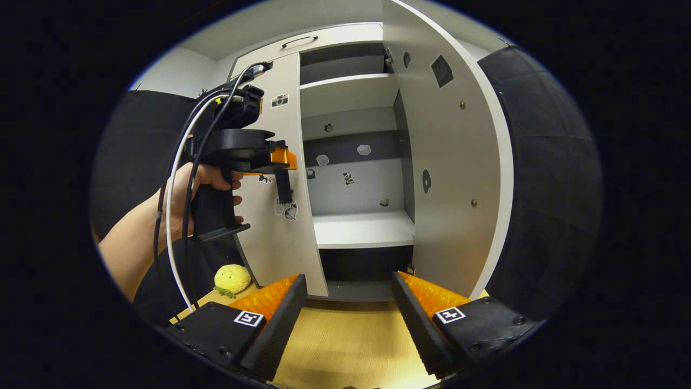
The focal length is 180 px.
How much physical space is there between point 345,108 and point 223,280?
78.6 cm

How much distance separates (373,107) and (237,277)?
787 mm

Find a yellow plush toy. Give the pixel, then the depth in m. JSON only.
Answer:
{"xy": [232, 279], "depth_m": 0.434}

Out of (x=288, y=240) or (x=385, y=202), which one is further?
(x=385, y=202)

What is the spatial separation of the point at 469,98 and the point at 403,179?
1.463 feet

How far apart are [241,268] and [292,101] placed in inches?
21.95

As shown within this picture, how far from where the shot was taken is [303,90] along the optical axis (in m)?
0.324

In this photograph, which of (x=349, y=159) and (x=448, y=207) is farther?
(x=349, y=159)

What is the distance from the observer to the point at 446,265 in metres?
0.163

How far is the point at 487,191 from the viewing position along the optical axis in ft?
0.301

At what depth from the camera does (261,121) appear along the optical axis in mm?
274

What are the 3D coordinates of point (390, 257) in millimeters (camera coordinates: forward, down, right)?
(530, 221, 144)

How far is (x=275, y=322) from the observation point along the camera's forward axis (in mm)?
68

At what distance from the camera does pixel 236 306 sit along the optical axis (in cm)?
7.5

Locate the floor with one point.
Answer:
[345, 346]

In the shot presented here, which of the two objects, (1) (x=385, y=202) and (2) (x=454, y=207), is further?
(1) (x=385, y=202)

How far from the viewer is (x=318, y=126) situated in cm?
53.0

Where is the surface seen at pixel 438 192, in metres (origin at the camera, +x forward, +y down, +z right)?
(0.192, -0.009, 0.112)

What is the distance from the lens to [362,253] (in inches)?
22.52
